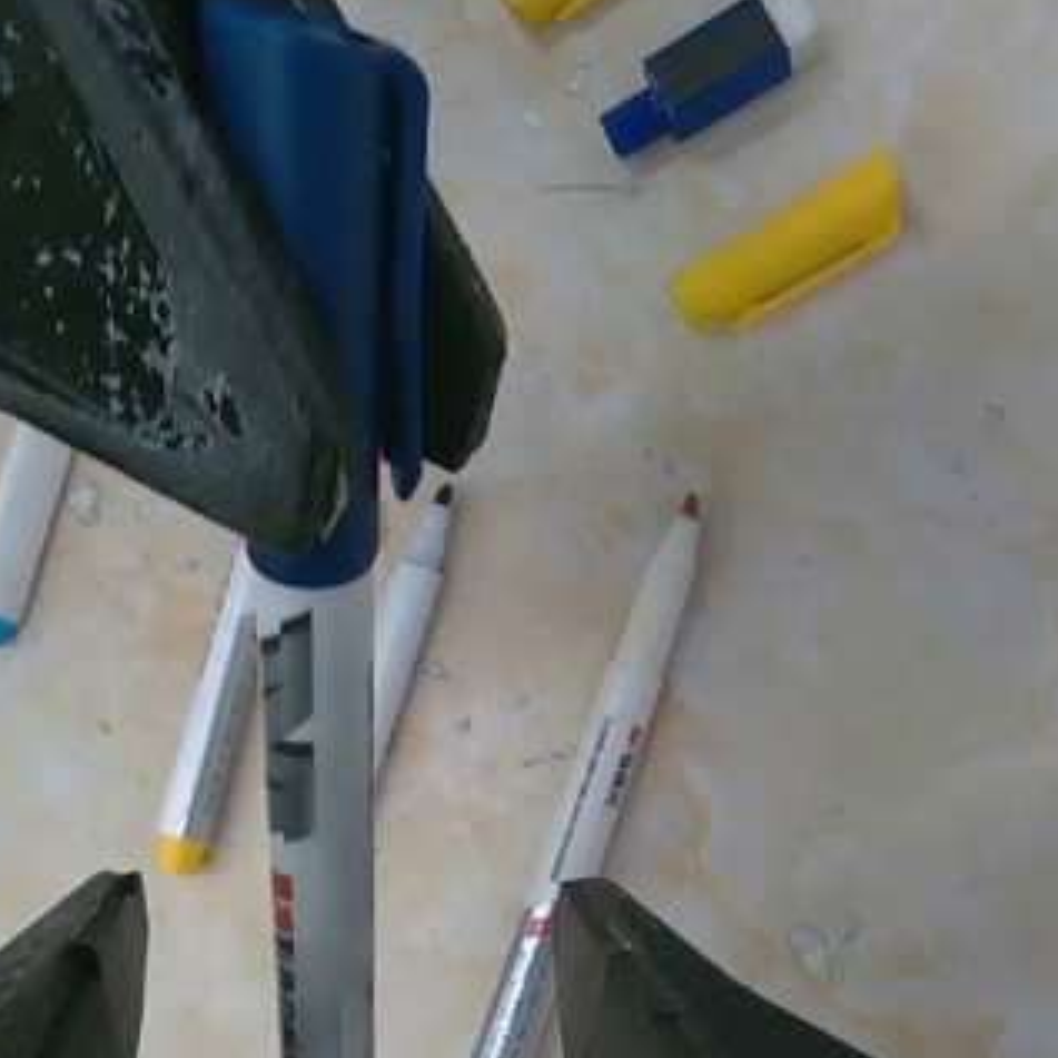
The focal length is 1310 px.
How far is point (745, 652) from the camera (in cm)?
23.4
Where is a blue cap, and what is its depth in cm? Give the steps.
Location: (318, 105)
Edges: (309, 15), (363, 573)
Apparent size = sqrt((363 - 309)^2 + (573 - 15)^2) = 561 px
Actual size ≈ 3.9 cm
Depth = focal length * actual size / apparent size = 1310 * 3.9 / 561 = 9.1 cm
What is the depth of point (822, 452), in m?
0.231
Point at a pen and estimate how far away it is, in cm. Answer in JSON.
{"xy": [505, 1049], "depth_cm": 23.6}
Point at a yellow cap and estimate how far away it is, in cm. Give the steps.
Location: (846, 221)
Edges: (686, 318), (900, 190)
Apparent size = sqrt((900 - 686)^2 + (318 - 190)^2) = 249 px
Actual size ≈ 4.0 cm
Depth = focal length * actual size / apparent size = 1310 * 4.0 / 249 = 21.0 cm
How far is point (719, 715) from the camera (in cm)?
23.5
